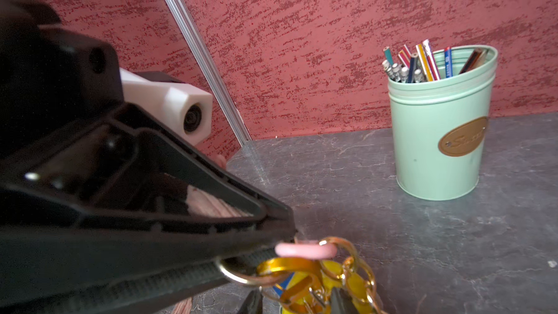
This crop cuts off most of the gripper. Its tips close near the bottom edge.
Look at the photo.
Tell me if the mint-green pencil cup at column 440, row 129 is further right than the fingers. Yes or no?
yes

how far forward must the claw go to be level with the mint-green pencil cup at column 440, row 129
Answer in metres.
0.174 m

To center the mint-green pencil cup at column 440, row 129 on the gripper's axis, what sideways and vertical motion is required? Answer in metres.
right: 0.164 m, up: 0.033 m

